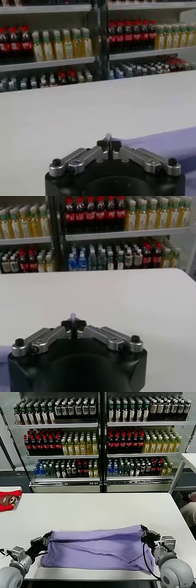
Between point (49, 252) and point (67, 208), the greater distance from the camera belongs to point (49, 252).
distance from point (65, 311) to point (44, 255) is roughly 1121 mm
Straight-line distance, point (49, 252) to point (187, 349): 1280 mm.
The direct distance between point (67, 208) and point (51, 324) works out to 1070 mm.
Of point (44, 255) and point (84, 293), the one farther from the camera is point (44, 255).
